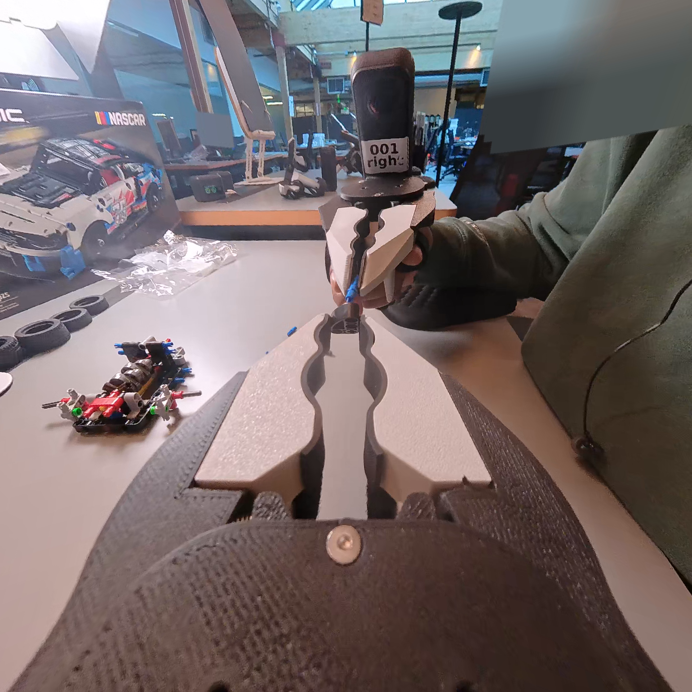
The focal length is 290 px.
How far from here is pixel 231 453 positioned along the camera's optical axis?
0.229 ft

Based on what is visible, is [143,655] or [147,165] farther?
[147,165]

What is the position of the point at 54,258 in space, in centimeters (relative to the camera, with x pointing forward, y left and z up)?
(45.4, 45.7, 13.7)

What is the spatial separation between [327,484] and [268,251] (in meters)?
0.550

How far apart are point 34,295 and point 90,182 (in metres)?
0.205

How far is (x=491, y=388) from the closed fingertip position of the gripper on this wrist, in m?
0.191

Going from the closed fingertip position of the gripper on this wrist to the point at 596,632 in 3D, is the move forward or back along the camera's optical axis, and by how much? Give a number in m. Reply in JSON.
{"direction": "back", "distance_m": 0.109}

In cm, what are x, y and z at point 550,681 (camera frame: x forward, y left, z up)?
(3.7, -2.6, -4.3)

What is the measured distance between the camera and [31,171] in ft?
1.357

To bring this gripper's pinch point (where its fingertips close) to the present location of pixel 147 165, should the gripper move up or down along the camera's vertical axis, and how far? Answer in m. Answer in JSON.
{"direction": "up", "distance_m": 0.338}

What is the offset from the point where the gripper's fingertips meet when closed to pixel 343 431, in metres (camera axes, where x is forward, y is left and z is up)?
(0.086, 0.002, -0.085)

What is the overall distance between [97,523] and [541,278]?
489mm

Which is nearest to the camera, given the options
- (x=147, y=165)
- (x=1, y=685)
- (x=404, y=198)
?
(x=1, y=685)

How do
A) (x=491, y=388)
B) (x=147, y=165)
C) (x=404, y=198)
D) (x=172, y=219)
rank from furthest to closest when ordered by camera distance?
1. (x=172, y=219)
2. (x=147, y=165)
3. (x=491, y=388)
4. (x=404, y=198)

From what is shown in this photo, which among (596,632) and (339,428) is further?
(339,428)

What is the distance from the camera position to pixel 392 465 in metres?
0.068

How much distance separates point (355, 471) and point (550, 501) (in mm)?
164

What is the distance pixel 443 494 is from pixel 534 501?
0.019m

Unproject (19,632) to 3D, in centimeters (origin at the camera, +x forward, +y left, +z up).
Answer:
(14.4, 16.2, -14.2)

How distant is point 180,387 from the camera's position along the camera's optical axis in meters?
0.288

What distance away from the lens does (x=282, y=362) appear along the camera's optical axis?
100 mm

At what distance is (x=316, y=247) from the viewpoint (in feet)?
2.112

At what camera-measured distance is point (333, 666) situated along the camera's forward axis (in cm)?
3.8

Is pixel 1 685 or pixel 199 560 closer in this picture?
pixel 199 560

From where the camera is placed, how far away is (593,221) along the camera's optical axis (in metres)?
0.294

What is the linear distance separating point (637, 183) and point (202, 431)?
1.027 ft

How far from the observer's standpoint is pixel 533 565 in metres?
0.051
